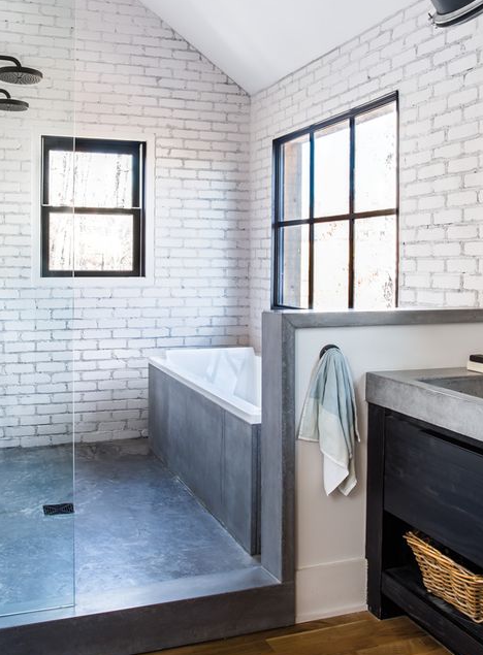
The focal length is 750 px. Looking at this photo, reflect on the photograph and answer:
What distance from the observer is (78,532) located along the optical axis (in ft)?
11.0

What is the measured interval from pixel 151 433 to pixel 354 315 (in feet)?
8.44

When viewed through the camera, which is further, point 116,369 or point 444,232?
point 116,369

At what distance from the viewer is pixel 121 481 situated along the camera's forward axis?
4.16 m

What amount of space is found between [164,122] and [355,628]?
3.88 m

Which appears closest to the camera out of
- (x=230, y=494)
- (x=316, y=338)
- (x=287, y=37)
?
(x=316, y=338)

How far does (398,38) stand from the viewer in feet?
12.3

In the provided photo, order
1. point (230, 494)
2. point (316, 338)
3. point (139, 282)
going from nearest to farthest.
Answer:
point (316, 338) < point (230, 494) < point (139, 282)

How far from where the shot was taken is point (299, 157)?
5.20 meters

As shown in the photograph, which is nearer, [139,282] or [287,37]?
[287,37]

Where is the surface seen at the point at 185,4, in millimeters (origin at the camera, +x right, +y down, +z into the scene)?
(-367, -2115, 4976)

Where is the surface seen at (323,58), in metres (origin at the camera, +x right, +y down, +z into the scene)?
(0.49, -1.62, 4.53)

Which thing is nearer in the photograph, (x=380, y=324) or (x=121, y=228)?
(x=380, y=324)

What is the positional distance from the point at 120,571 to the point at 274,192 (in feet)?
10.5

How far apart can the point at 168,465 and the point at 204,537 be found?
1197 mm

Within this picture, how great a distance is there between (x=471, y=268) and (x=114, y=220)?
9.69 ft

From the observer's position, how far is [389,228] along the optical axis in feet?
13.4

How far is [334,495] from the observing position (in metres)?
2.81

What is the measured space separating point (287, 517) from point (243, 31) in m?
3.36

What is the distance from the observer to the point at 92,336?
5.32m

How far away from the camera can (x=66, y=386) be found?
2.80 metres

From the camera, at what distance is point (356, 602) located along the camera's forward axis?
112 inches

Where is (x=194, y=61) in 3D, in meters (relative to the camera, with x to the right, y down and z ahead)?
(-0.34, -1.93, 5.50)
